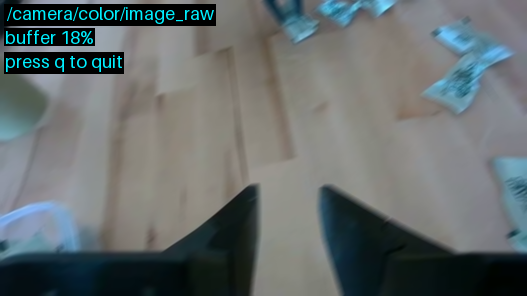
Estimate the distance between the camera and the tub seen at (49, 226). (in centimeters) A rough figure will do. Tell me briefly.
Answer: Looks like 24 cm.
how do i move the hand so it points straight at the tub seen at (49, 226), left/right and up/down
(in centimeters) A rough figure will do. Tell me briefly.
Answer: 20 cm left and 9 cm down, then it's aligned.
